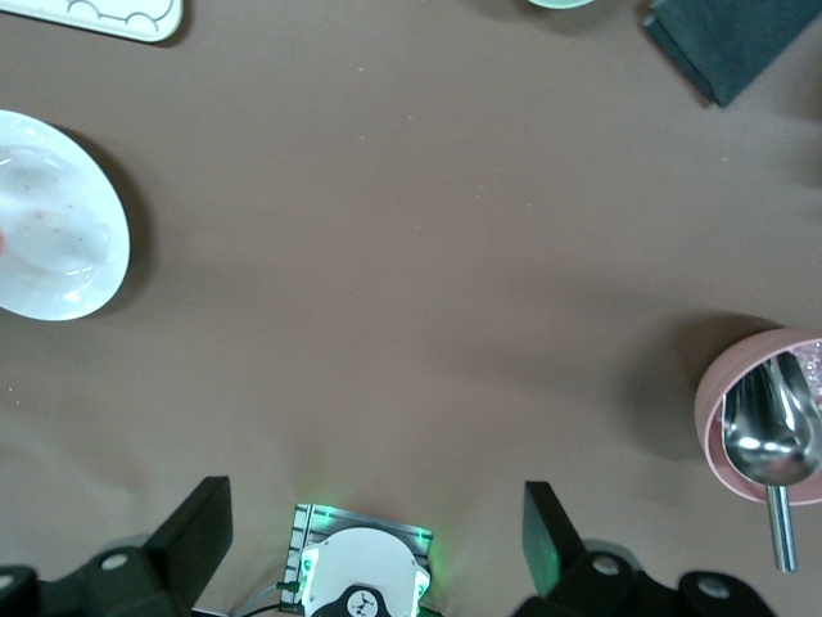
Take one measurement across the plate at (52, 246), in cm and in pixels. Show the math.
Actual size ≈ 20.6 cm
Edges: (64, 135), (64, 320)
Size in the image = 320 - 135 = 185 px
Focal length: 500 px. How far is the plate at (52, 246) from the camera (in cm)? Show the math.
Distance = focal length * actual size / size in the image = 500 * 20.6 / 185 = 55.7 cm
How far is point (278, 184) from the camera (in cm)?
52.9
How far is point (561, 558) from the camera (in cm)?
11.3
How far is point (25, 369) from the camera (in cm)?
63.5
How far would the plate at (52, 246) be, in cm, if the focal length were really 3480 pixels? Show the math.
Distance = focal length * actual size / size in the image = 3480 * 20.6 / 185 = 387.5 cm
